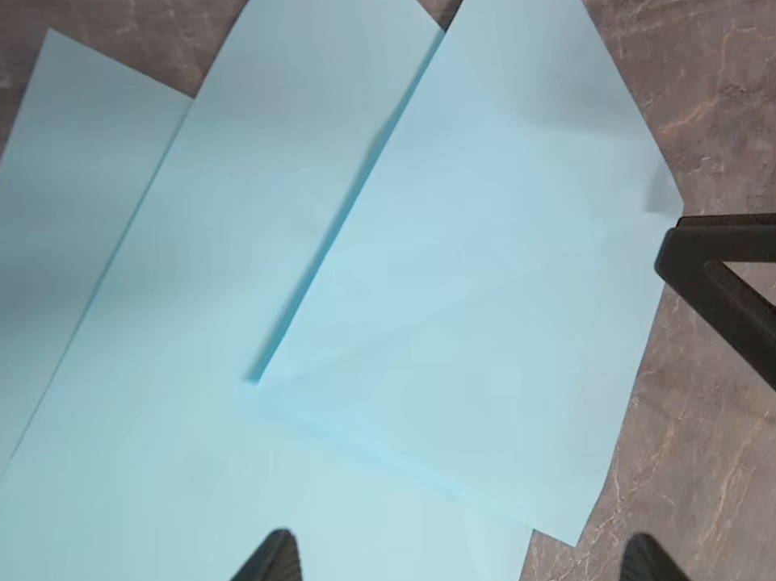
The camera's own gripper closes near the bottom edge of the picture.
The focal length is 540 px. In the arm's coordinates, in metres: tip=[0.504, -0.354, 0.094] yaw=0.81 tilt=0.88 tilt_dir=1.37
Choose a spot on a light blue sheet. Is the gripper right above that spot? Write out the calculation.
Light blue sheet: at (157, 473)
Going straight down, the gripper lands at: (253, 446)
Offset right in the picture ≈ -0.024 m
Offset up in the picture ≈ 0.001 m
Picture right, in the arm's axes = (cos(yaw), sin(yaw)) = (cos(0.81), sin(0.81)) = (0.689, 0.724)
Picture up, in the arm's axes = (-sin(yaw), cos(yaw)) = (-0.724, 0.689)
Move = offset right * picture right + offset up * picture up = -0.024 * (0.689, 0.724) + 0.001 * (-0.724, 0.689) = (-0.017, -0.017) m
Target = tip + move = (0.504, -0.354) + (-0.017, -0.017) = (0.487, -0.371) m
Distance to move = sqrt((-0.017)^2 + (-0.017)^2) = 0.024 m
Lined up (within 0.02 m)? 0.024 >= 0.02, so no
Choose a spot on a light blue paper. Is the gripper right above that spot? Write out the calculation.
Light blue paper: at (458, 355)
Going straight down, the gripper lands at: (253, 446)
Offset right in the picture ≈ 0.077 m
Offset up in the picture ≈ 0.012 m
Picture right, in the arm's axes = (cos(yaw), sin(yaw)) = (cos(0.81), sin(0.81)) = (0.689, 0.724)
Picture up, in the arm's axes = (-sin(yaw), cos(yaw)) = (-0.724, 0.689)
Move = offset right * picture right + offset up * picture up = 0.077 * (0.689, 0.724) + 0.012 * (-0.724, 0.689) = (0.044, 0.064) m
Target = tip + move = (0.504, -0.354) + (0.044, 0.064) = (0.548, -0.290) m
Distance to move = sqrt(0.044^2 + 0.064^2) = 0.078 m
Lined up (within 0.02 m)? 0.078 >= 0.02, so no
